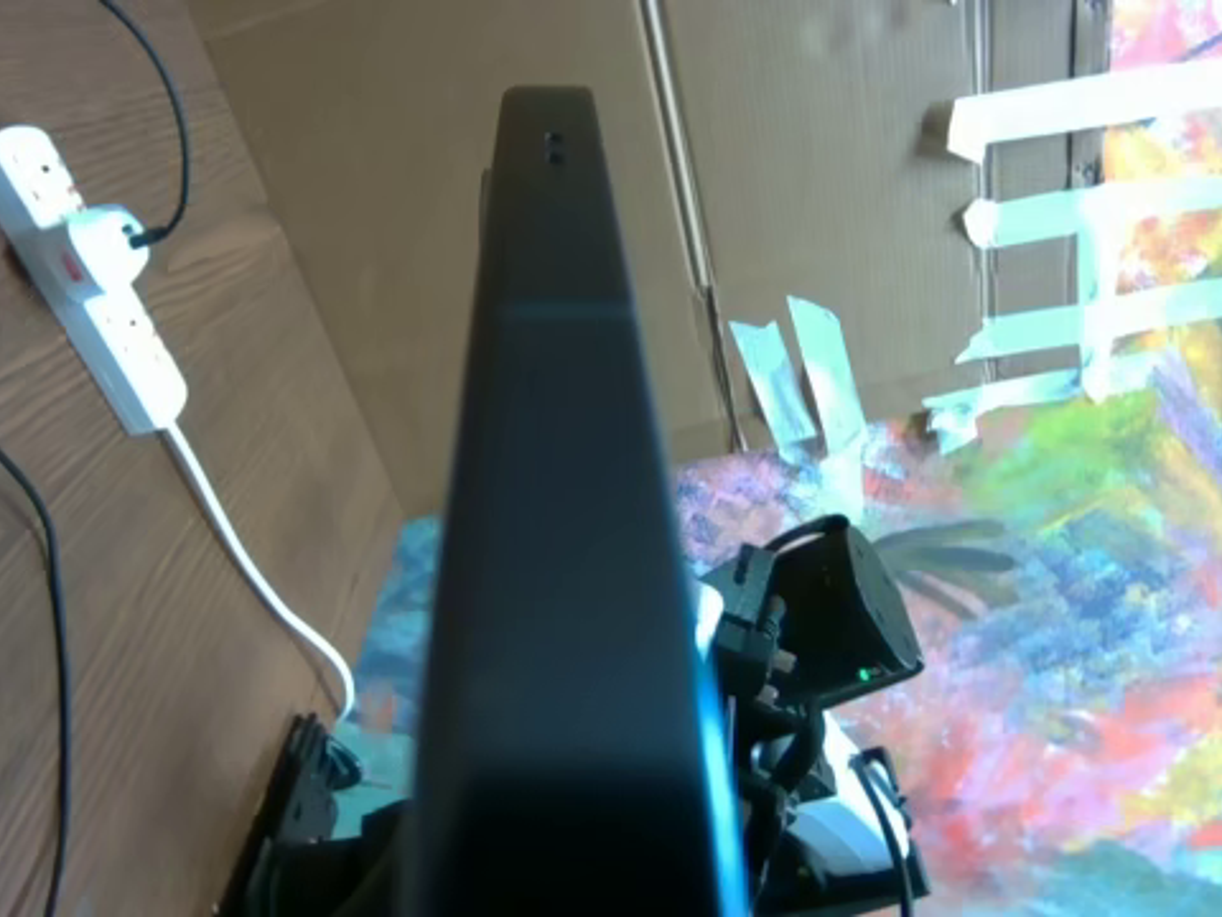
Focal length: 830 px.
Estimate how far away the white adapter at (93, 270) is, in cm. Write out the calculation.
Actual size ≈ 6.4 cm
Opposite edges: (47, 299), (131, 247)
Size in pixels = √((131 − 47)² + (299 − 247)²) = 99 px
Distance from the camera = focal length × actual size ÷ size in pixels = 830 × 6.4 ÷ 99 = 53.7 cm
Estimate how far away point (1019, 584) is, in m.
1.149
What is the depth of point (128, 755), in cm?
51.6
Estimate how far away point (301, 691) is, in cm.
74.0
